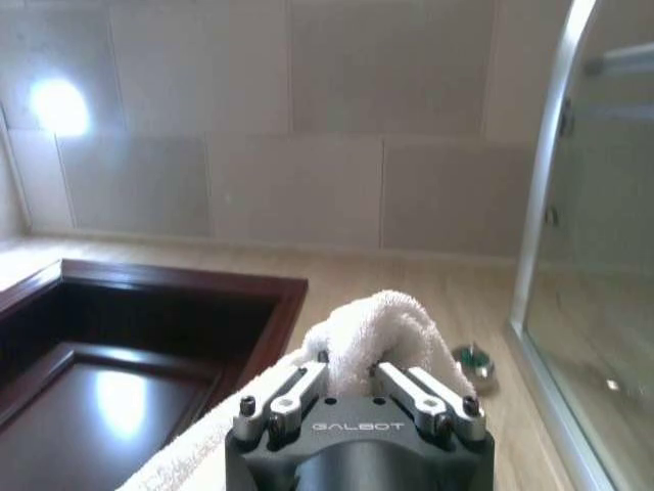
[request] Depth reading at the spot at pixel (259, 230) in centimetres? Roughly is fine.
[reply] Approximately 118 centimeters
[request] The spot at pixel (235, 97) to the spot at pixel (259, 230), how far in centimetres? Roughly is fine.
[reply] Approximately 34 centimeters
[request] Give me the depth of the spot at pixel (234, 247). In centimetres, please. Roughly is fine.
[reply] Approximately 120 centimeters
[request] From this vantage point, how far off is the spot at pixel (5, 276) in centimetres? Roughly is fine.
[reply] Approximately 105 centimeters
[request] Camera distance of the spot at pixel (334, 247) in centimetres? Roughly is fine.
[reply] Approximately 115 centimeters
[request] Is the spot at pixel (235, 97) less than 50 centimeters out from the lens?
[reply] Nope
